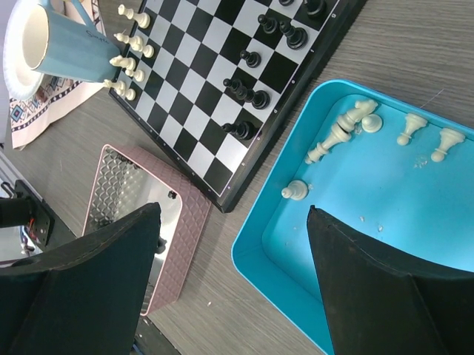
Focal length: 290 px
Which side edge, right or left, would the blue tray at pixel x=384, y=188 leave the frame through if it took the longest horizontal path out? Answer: Left.
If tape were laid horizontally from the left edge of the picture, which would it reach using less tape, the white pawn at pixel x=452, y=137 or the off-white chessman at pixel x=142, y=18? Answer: The off-white chessman.
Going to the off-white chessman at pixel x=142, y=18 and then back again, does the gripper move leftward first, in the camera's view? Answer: Yes.
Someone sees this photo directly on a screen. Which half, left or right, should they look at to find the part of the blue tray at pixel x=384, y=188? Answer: Right.
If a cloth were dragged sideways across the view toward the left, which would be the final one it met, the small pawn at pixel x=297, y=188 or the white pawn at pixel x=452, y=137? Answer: The small pawn.
